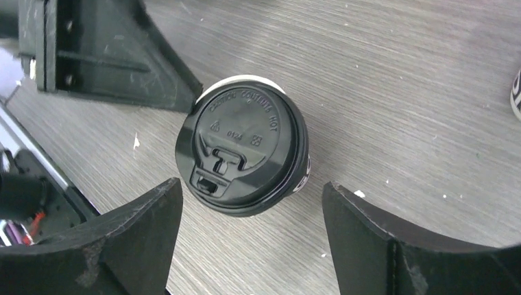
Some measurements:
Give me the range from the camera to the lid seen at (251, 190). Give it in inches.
6.7 in
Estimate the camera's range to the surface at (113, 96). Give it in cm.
17.9 cm
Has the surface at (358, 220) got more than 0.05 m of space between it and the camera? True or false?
True
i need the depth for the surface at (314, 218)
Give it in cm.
27.6 cm
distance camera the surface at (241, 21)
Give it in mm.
380 mm
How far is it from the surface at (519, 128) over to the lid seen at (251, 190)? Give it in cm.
22.9 cm
